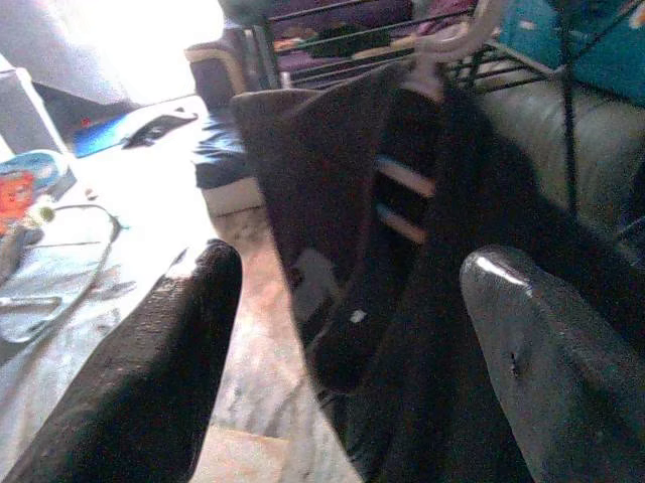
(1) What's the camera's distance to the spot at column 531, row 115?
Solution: About 0.899 m from the camera.
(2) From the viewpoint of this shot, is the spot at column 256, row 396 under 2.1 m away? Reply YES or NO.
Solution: YES
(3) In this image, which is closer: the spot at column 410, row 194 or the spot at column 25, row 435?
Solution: The spot at column 410, row 194.
